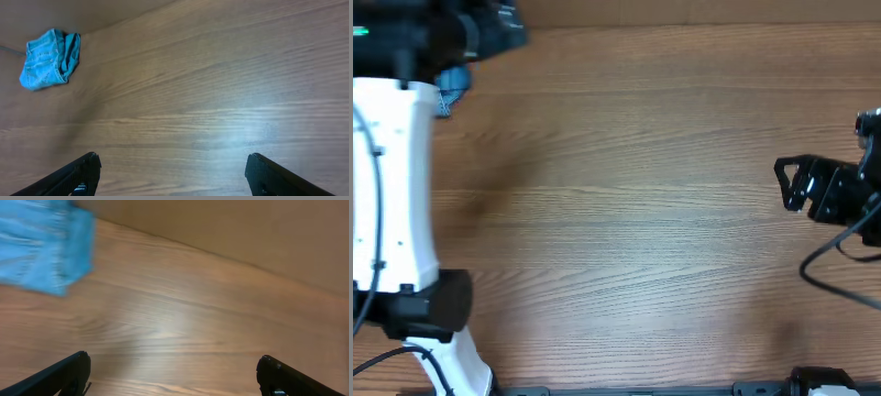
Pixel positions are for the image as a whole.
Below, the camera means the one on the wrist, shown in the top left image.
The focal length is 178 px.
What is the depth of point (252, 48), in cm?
41.8
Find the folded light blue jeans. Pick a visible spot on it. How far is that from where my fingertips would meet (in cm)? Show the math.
Where the fingertips would meet: pixel (172, 161), depth ≈ 9.5 cm
Folded light blue jeans: pixel (49, 60), depth ≈ 69.0 cm
Ahead = object depth − fingertip depth = 69.0 − 9.5 = 59.5 cm
Right of the fingertips ≈ -48.6 cm
Down from the fingertips ≈ -18.1 cm
Total distance = √(ahead² + right² + down²) = √(59.5² + (-48.6)² + (-18.1)²) = 78.9 cm
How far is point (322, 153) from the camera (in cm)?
30.7
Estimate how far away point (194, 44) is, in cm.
49.0
